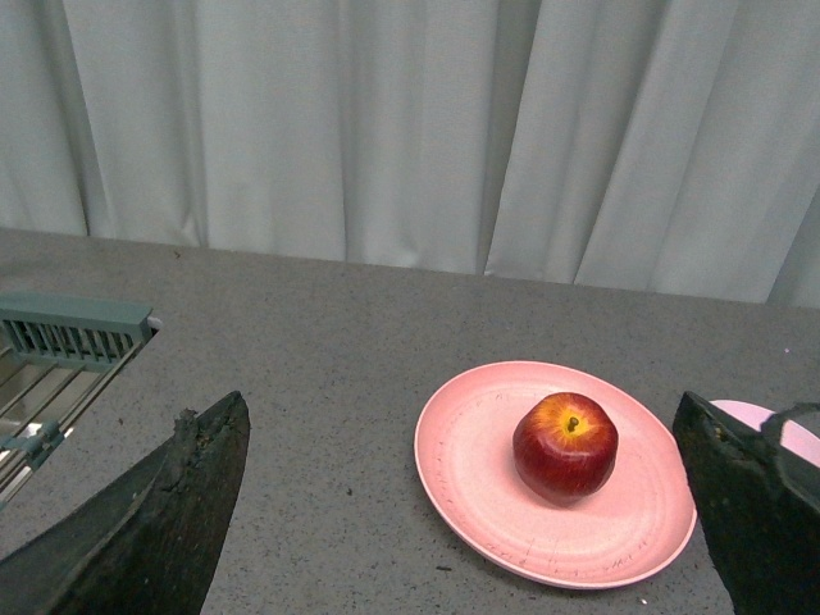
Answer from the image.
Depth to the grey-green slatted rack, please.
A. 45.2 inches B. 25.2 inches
B
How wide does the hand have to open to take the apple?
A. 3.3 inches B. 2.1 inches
A
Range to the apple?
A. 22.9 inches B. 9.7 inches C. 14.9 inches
C
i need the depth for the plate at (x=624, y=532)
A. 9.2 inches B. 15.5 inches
B
